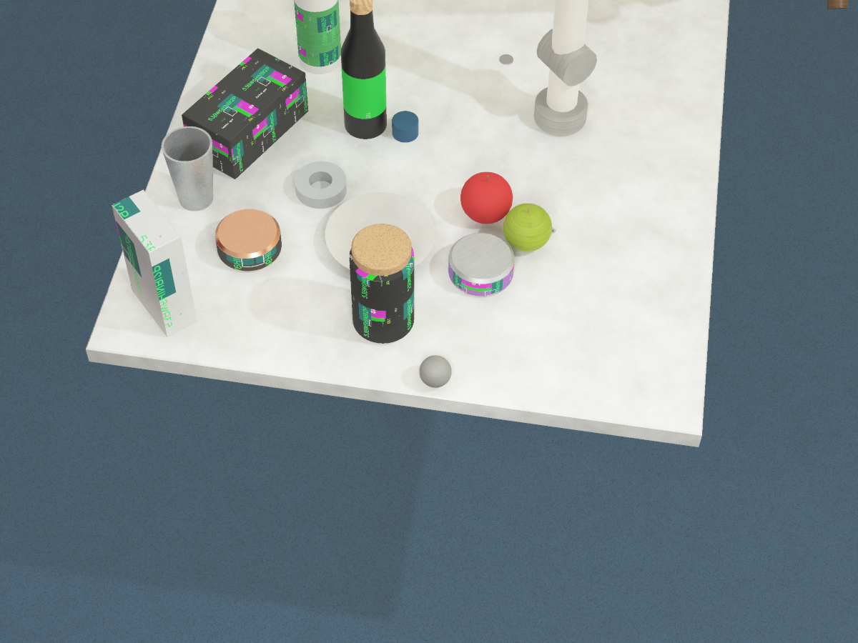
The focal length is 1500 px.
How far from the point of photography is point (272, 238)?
6.373ft

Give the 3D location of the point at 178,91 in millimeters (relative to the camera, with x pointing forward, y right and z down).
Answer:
(3079, -516, -473)

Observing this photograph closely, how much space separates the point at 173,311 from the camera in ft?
6.10

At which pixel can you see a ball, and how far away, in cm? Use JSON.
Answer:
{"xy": [435, 371], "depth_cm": 181.5}

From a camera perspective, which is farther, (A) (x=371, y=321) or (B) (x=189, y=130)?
(B) (x=189, y=130)

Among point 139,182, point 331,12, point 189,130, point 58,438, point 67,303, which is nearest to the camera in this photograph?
point 189,130

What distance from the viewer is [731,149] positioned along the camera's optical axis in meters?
2.99

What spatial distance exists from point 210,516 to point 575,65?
3.246ft

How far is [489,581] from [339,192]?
745 mm

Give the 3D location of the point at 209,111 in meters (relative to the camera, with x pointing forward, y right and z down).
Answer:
(2.024, -0.297, -0.285)

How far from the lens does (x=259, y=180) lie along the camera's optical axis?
2.05 metres

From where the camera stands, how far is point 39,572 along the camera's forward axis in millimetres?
2412

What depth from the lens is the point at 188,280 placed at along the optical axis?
1.83 meters

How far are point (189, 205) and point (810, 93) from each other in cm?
158.4

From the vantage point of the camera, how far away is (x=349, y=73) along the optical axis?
200.9cm

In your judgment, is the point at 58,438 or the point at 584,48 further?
the point at 58,438

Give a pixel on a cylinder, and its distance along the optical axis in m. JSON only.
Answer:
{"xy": [405, 126], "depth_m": 2.079}

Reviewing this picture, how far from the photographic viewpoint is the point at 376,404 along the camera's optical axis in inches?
102.91

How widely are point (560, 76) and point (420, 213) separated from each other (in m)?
0.27
